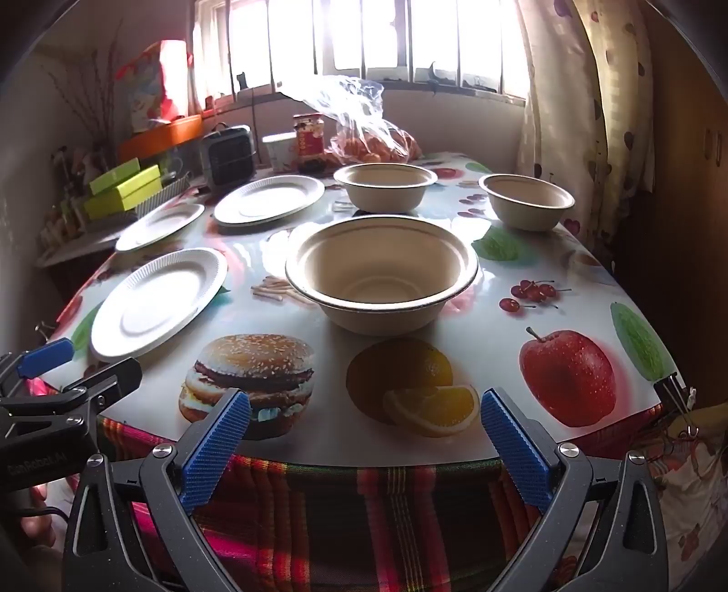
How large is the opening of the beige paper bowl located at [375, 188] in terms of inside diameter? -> 12.0 cm.
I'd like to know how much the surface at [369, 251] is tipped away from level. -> 53°.
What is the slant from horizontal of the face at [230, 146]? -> 89°.
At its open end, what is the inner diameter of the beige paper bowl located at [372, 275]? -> 12.2 cm.
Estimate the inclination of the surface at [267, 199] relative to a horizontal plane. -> 8°.
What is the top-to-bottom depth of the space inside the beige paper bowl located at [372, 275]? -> 4.7 cm.
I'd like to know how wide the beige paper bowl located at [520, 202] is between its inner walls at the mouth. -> 11.5 cm.
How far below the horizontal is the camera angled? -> 39°.
